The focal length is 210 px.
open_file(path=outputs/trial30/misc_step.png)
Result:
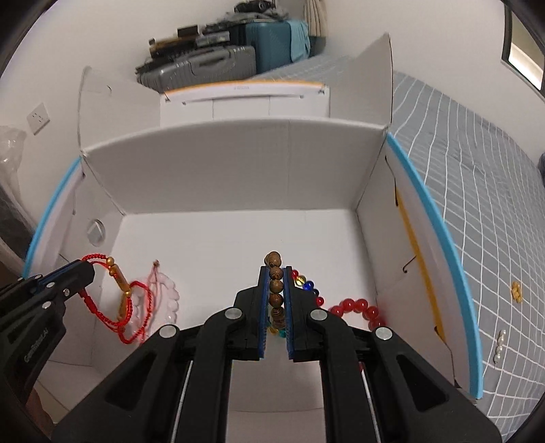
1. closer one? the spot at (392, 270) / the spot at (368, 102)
It's the spot at (392, 270).
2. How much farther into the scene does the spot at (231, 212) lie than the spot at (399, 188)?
Around 3.9 in, I think.
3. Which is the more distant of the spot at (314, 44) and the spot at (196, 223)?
The spot at (314, 44) is more distant.
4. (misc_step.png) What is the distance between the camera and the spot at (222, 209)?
The camera is 9.8 in from the spot at (222, 209).
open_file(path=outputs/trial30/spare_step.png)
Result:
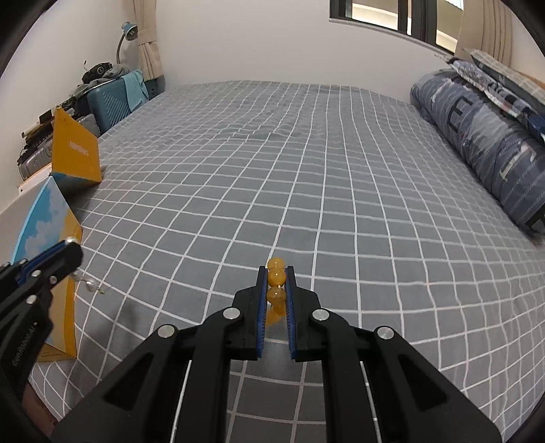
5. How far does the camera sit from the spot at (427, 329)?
Somewhere near 6.3 in.
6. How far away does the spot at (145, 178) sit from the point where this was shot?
Depth: 14.2 in.
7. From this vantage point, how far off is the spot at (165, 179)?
I'd say 14.0 in.
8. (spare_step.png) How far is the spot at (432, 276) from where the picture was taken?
I'd say 8.2 in.
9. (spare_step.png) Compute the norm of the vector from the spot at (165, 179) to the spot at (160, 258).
Around 7.8 in, point to point.
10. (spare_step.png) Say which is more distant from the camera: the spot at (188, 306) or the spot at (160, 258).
The spot at (160, 258) sits farther back.
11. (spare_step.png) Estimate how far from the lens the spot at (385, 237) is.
Roughly 10.1 in from the viewpoint.
